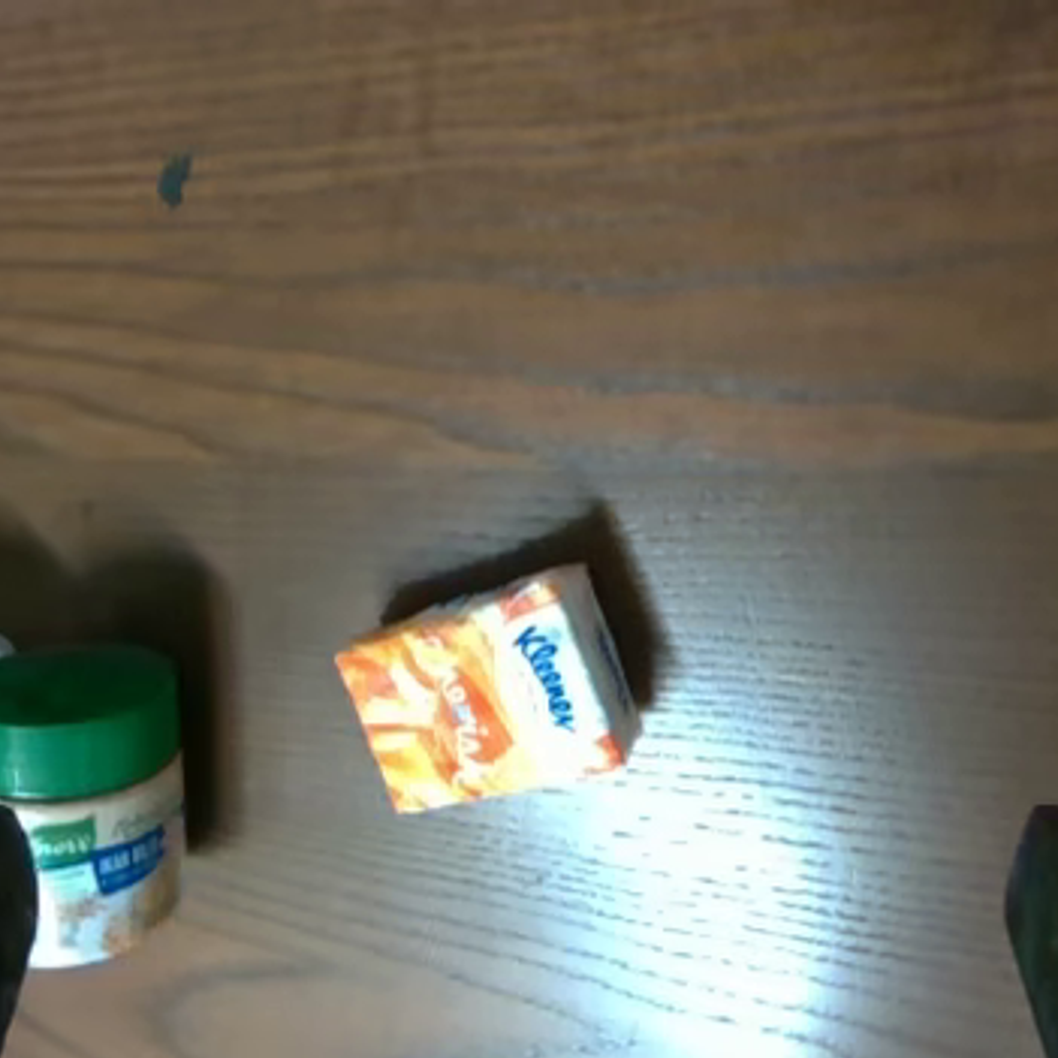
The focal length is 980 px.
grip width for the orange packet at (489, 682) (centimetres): 5.1
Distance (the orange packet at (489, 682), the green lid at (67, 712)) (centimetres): 12.7
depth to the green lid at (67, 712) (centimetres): 28.4
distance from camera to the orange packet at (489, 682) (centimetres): 25.5
